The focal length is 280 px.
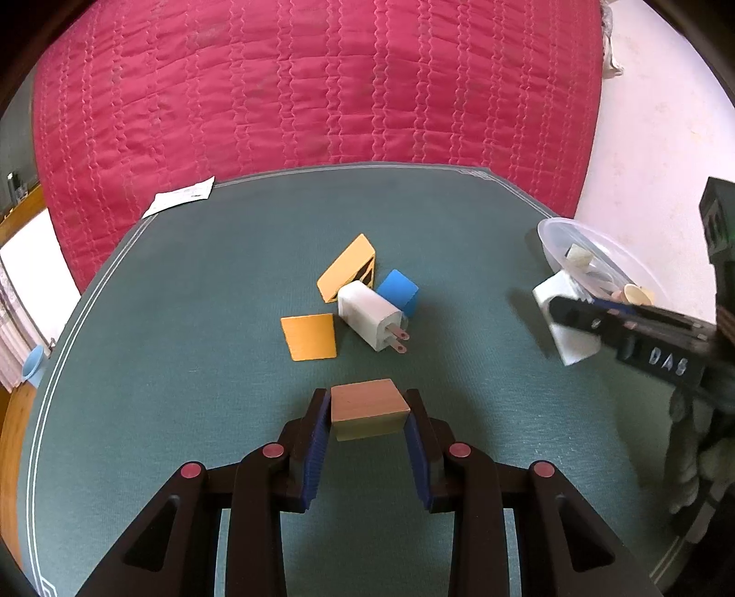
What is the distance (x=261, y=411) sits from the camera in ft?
0.517

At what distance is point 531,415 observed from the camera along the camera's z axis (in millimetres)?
158

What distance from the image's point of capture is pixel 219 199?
1.317 ft

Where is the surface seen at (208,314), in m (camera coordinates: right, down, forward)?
(-0.137, -0.007, 0.213)

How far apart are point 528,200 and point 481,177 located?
0.402ft

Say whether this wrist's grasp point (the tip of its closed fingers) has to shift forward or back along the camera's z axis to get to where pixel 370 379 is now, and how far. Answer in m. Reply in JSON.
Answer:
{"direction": "forward", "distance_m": 0.047}

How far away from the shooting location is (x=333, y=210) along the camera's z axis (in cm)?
35.1

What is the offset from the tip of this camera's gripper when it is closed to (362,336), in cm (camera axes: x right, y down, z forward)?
(-0.5, -2.4, 7.1)

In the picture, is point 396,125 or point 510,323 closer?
point 510,323

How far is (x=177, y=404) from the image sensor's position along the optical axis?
153 mm

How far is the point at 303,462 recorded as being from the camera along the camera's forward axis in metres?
0.072

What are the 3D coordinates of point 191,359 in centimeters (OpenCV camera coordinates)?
(-13.2, 2.8, 18.0)

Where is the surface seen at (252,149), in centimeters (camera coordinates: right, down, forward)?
(-24.6, -36.3, 47.8)

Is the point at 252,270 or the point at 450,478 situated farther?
the point at 252,270

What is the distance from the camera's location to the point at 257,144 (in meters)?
0.475

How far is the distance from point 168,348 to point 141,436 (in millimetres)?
77

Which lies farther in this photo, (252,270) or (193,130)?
(193,130)

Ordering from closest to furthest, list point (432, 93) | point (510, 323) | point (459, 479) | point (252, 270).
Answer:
point (459, 479) → point (510, 323) → point (252, 270) → point (432, 93)

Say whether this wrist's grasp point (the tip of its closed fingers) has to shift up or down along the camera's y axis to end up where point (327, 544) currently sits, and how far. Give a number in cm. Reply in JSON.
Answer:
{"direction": "down", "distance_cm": 7.4}

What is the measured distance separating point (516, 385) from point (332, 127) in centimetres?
58.8

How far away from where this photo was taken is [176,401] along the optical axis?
0.155 meters

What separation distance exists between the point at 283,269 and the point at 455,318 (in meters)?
0.161

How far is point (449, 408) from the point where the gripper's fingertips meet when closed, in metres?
0.063

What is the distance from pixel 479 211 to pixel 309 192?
25.9 centimetres

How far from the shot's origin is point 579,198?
0.751 m

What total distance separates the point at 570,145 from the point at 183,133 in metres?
1.060

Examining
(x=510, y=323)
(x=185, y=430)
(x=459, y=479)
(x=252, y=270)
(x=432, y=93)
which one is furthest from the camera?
(x=432, y=93)
